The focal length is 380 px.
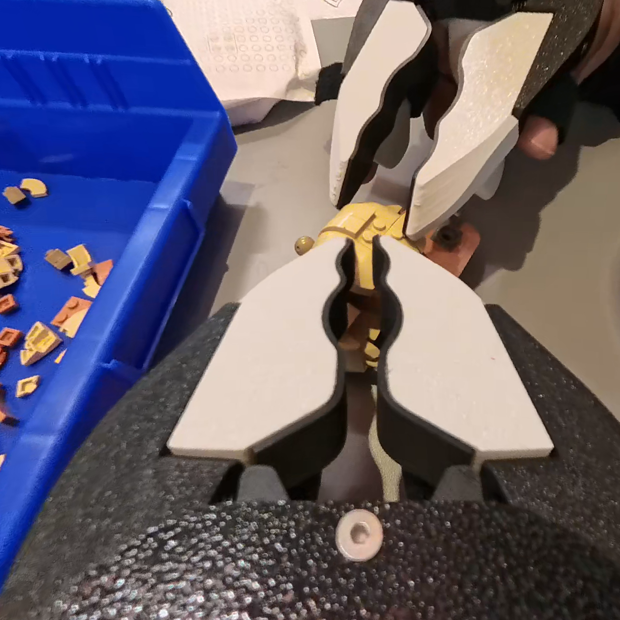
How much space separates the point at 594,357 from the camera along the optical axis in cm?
16.9

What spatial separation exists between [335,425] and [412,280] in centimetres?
4.5

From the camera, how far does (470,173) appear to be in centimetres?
12.9

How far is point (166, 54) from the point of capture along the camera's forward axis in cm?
18.5

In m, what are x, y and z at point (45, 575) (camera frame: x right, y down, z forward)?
(-0.032, 0.033, 0.058)

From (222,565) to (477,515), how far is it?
0.107 feet

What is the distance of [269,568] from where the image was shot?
0.050m

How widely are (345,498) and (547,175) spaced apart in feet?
0.728

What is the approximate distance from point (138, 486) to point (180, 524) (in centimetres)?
1.3

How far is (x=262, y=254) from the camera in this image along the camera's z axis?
0.223 metres

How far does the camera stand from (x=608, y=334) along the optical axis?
0.172 m

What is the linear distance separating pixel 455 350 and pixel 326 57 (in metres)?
0.320

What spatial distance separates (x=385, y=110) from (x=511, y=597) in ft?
0.517

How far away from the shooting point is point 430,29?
14.0cm

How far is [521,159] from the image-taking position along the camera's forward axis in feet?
0.760

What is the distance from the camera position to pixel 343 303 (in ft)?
0.331

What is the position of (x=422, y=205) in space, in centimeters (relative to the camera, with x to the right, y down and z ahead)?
(4.3, -3.9, 13.6)

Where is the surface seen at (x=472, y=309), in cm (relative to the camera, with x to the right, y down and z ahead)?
(4.0, 0.0, 8.8)
